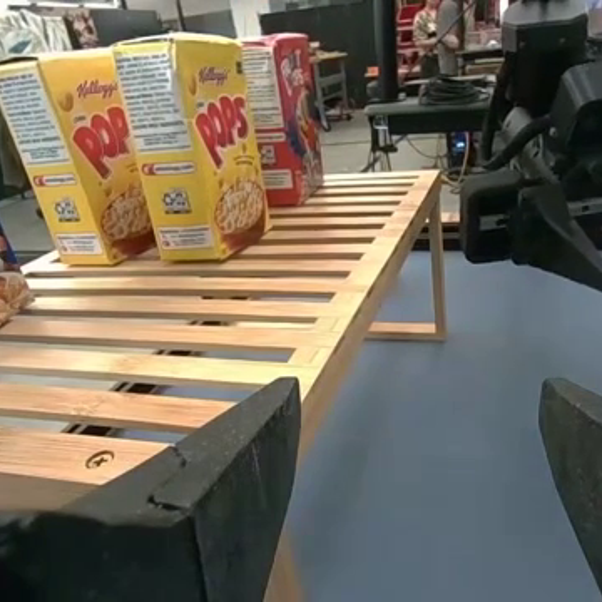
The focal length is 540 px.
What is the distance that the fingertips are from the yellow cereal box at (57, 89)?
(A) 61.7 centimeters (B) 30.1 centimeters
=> B
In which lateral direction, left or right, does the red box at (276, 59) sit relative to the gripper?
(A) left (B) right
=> A
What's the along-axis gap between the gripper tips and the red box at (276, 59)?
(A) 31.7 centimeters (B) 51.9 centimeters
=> A
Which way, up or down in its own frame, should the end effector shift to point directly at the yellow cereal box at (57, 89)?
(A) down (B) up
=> B
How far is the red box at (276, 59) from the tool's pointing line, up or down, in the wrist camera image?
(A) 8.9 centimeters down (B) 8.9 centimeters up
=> B
